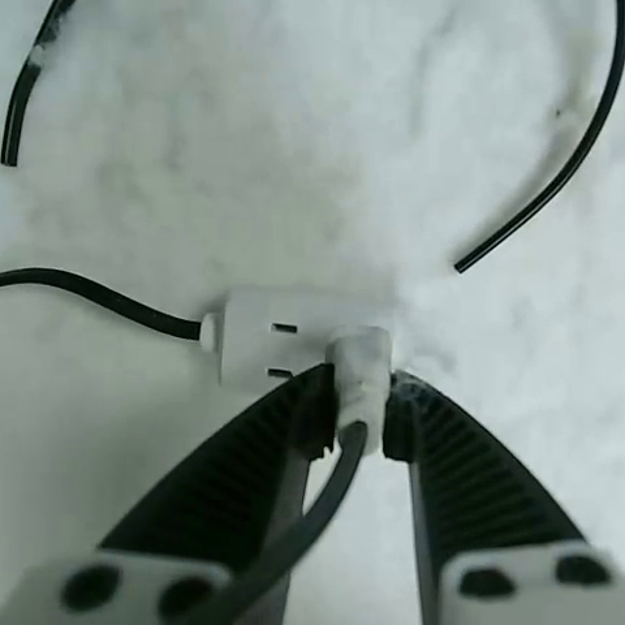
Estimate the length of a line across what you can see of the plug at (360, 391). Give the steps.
Real span ≈ 1.2 cm
Endpoints: (336, 391), (389, 391)
Span in pixels = 389 - 336 = 53 px
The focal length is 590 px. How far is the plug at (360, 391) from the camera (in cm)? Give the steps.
Depth = focal length × real span / span in pixels = 590 × 1.2 / 53 = 13.4 cm
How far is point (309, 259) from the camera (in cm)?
16.7
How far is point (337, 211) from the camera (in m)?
0.17
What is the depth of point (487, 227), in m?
0.16
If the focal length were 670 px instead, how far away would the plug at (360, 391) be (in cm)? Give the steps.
Depth = focal length × real span / span in pixels = 670 × 1.2 / 53 = 15.2 cm
